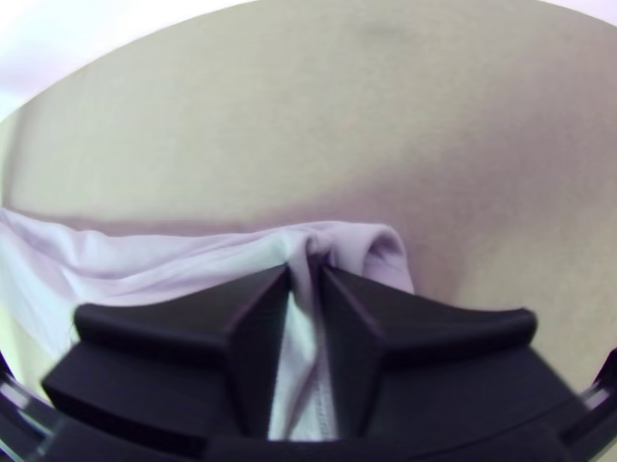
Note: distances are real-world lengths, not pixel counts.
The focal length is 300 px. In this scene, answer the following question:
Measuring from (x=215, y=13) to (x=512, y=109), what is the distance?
0.195 metres

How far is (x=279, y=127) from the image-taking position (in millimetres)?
142

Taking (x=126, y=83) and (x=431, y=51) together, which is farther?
(x=126, y=83)

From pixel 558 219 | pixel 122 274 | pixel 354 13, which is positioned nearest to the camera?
pixel 558 219

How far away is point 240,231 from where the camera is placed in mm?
150

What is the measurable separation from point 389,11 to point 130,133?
0.620ft

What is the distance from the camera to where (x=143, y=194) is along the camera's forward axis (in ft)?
0.562

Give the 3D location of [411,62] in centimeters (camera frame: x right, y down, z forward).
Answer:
(5.2, -8.1, 12.1)

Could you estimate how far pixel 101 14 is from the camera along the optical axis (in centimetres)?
15.4

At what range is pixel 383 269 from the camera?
121 mm

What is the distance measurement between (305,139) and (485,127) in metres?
0.088

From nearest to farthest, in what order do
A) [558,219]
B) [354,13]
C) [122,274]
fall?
[558,219]
[354,13]
[122,274]

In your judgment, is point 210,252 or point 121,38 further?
point 121,38

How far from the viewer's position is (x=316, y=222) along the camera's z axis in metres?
0.136

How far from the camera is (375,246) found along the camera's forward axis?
121mm

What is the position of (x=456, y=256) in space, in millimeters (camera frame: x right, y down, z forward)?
(65, 13, 119)

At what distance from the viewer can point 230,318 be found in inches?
2.03

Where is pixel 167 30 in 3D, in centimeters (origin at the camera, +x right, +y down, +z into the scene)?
(-11.0, -15.1, 16.8)

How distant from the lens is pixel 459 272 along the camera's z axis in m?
0.119

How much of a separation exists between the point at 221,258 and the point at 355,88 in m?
0.107

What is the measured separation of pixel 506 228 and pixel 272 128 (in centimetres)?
12.5

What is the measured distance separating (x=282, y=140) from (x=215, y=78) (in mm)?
64
